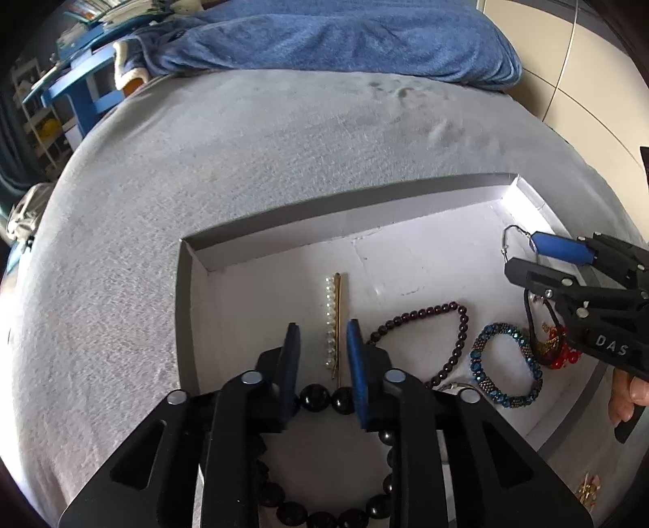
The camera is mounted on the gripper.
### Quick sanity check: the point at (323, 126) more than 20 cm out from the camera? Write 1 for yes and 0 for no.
1

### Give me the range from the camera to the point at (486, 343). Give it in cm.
approx. 12.9 cm

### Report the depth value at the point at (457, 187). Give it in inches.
approx. 6.7 in

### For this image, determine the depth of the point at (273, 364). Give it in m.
approx. 0.090 m

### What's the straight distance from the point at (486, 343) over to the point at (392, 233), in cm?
approx. 10.0 cm

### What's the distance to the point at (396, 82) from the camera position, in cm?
approx. 45.2 cm

